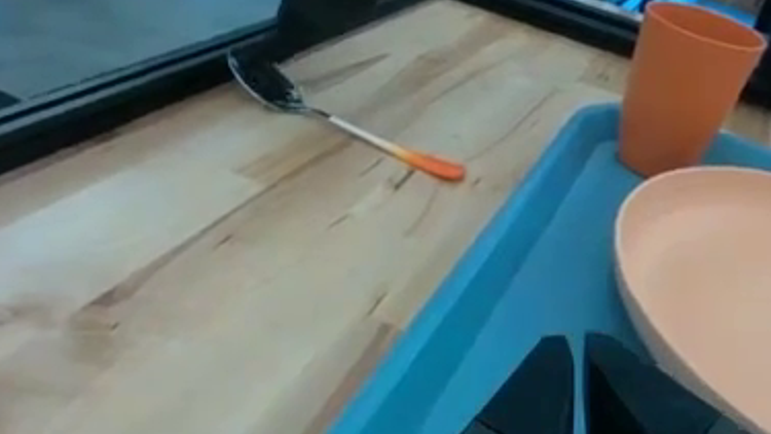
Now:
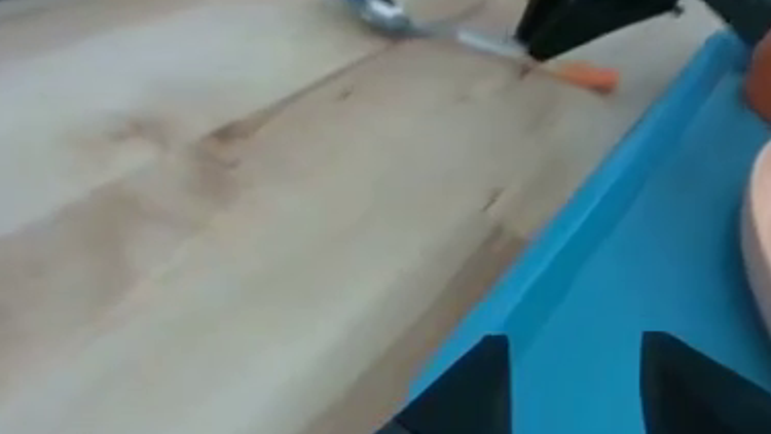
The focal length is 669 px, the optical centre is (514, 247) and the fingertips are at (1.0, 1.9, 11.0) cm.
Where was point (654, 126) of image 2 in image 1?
[524, 200]
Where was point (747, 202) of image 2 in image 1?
[614, 252]
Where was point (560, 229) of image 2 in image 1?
[437, 305]
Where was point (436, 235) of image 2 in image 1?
[324, 345]
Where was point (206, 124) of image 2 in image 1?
[87, 294]
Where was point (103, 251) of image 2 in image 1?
out of view
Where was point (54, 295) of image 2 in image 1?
out of view
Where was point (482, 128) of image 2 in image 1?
[362, 242]
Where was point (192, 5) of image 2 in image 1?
[71, 192]
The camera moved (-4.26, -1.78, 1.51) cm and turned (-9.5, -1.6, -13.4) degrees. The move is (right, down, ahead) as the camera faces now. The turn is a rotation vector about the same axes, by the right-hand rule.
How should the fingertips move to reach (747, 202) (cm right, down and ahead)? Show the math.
Same point in image 1: (614, 252)
Lens distortion: small
Without the rotation = (614, 252) rotated by (9.5, 1.6, 13.4) degrees = (643, 167)
Parallax in x = 643 - 747 = -104 px
Pixels from centre = 643 - 514 = 129 px
Depth = (focal length × move right - pixels from centre × move ahead) / parallax = (669 × (-4.26) - 129 × 1.51) / (-104) = (-2849.94 - 194.79) / (-104) = -3044.73 / (-104) = 29.3 cm
Right of the camera = (x - centre x) × depth / focal length = (747 - 514) × 29.3 / 669 = 10.2 cm
Down from the camera = (y - centre y) × depth / focal length = (202 - 247) × 29.3 / 669 = -2.0 cm
From the fingertips = (right, down, depth) - fingertips = (10.2, -2.0, 29.3) - (1.0, 1.9, 11.0) = (9.2, -3.9, 18.3) cm
Is that point where the fingertips would close? no
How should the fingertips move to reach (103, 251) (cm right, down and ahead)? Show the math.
Same point in image 1: out of view, so can't triangulate
Depth ≈ 20.3 cm
Right of the camera = (x - centre x) × depth / focal length = (103 - 514) × 20.3 / 669 = -12.5 cm
Down from the camera = (y - centre y) × depth / focal length = (251 - 247) × 20.3 / 669 = 0.1 cm
From the fingertips = (right, down, depth) - fingertips = (-12.5, 0.1, 20.3) - (1.0, 1.9, 11.0) = (-13.5, -1.8, 9.3) cm
Is that point where the fingertips would close? no
